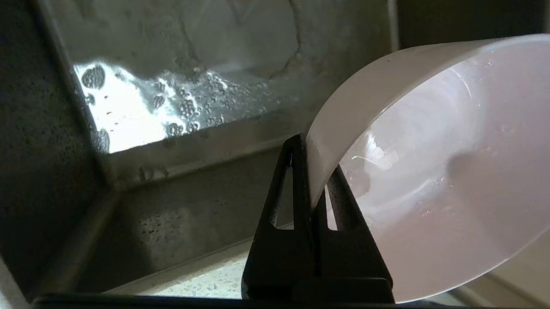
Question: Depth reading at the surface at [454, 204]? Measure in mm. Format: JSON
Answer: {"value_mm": 170}

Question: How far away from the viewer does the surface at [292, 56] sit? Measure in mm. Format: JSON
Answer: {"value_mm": 419}

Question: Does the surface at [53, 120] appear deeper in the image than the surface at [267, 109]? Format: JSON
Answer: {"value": false}

